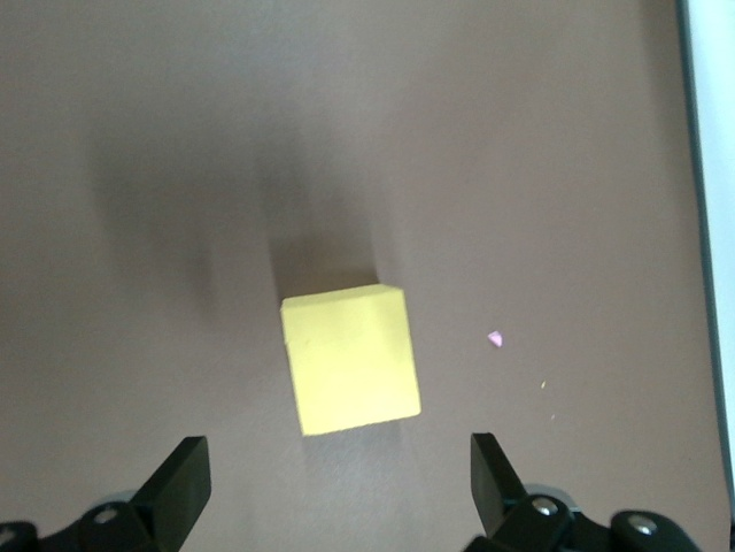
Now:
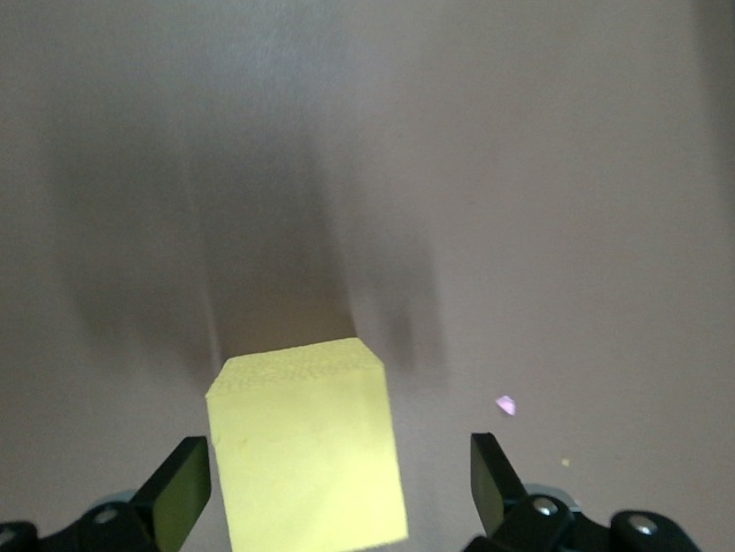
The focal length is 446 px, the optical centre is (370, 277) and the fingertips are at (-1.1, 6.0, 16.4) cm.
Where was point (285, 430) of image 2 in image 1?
[335, 335]
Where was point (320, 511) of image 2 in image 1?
[360, 392]
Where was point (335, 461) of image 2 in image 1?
[370, 357]
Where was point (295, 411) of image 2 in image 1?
[342, 322]
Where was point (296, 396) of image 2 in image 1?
[343, 311]
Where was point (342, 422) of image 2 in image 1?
[374, 331]
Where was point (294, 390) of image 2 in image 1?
[341, 307]
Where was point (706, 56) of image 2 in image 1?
[655, 65]
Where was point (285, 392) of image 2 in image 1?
[334, 309]
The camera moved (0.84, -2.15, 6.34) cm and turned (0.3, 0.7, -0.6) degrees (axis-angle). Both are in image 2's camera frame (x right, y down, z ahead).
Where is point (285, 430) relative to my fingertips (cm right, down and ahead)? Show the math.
In image 1: (335, 335)
Lens distortion: small
With the camera's turn undone = (335, 335) rotated by (-0.3, -0.7, 0.6) degrees = (329, 337)
Parallax in y = 337 − 430 = -93 px
Pixels from centre = 337 − 277 = 60 px
Depth = (focal length × move down − pixels from centre × move ahead) / parallax = (446 × (-2.15) − 60 × 6.34) / (-93) = (-958.9 − 380.4) / (-93) = -1339.3 / (-93) = 14.4 cm
Right of the camera = (x − centre x) × depth / focal length = (285 − 370) × 14.4 / 446 = -2.7 cm
Down from the camera = (y − centre y) × depth / focal length = (430 − 277) × 14.4 / 446 = 4.9 cm
From the fingertips = (right, down, depth) − fingertips = (-2.7, 4.9, 14.4) − (-1.1, 6.0, 16.4) = (-1.6, -1.1, -2.0) cm
Would closing now pinch that exact spot? maybe
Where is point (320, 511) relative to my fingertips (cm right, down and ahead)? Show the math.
In image 1: (360, 392)
Lens distortion: small
With the camera's turn undone = (360, 392) rotated by (-0.3, -0.7, 0.6) degrees = (353, 394)
Parallax in y = 394 − 511 = -117 px
Pixels from centre = 394 − 277 = 117 px
Depth = (focal length × move down − pixels from centre × move ahead) / parallax = (446 × (-2.15) − 117 × 6.34) / (-117) = (-958.9 − 741.78) / (-117) = -1700.68 / (-117) = 14.5 cm
Right of the camera = (x − centre x) × depth / focal length = (320 − 370) × 14.5 / 446 = -1.6 cm
Down from the camera = (y − centre y) × depth / focal length = (511 − 277) × 14.5 / 446 = 7.6 cm
From the fingertips = (right, down, depth) − fingertips = (-1.6, 7.6, 14.5) − (-1.1, 6.0, 16.4) = (-0.5, 1.6, -1.9) cm
Would closing now pinch that exact spot? maybe
